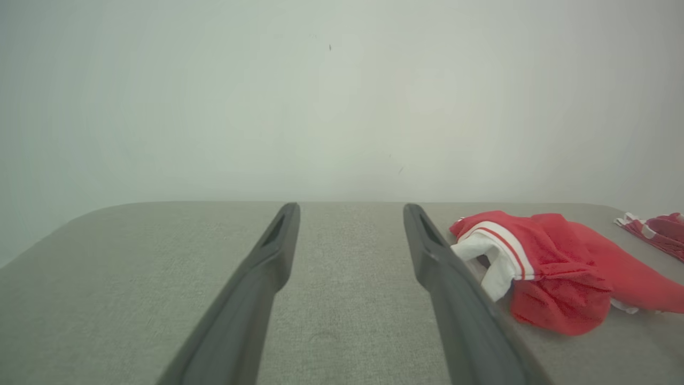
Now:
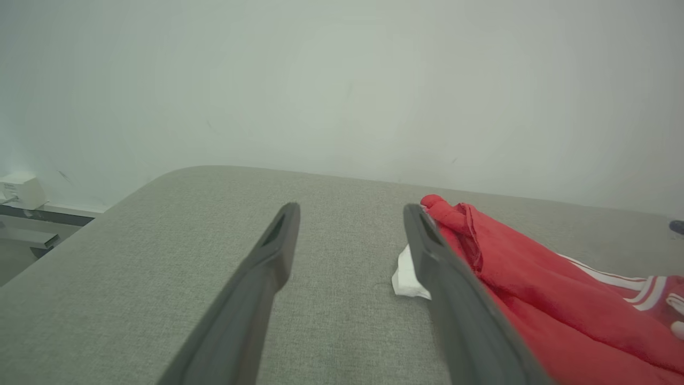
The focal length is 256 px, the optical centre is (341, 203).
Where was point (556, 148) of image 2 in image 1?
[491, 150]
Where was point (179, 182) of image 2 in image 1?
[85, 229]
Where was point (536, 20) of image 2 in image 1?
[460, 30]
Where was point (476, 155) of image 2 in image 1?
[419, 164]
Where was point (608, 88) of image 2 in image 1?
[531, 91]
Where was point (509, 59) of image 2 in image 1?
[439, 69]
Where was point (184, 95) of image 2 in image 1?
[95, 123]
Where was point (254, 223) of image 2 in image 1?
[170, 275]
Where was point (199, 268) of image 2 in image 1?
[95, 348]
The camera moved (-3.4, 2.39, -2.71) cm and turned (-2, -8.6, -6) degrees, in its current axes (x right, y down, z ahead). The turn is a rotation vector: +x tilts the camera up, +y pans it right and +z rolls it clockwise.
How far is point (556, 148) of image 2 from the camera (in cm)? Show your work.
In image 1: (491, 150)
Lens distortion: too large to triangulate
Depth ≈ 58.0 cm
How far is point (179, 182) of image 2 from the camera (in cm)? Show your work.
In image 1: (85, 229)
Lens distortion: too large to triangulate
Depth ≈ 40.1 cm
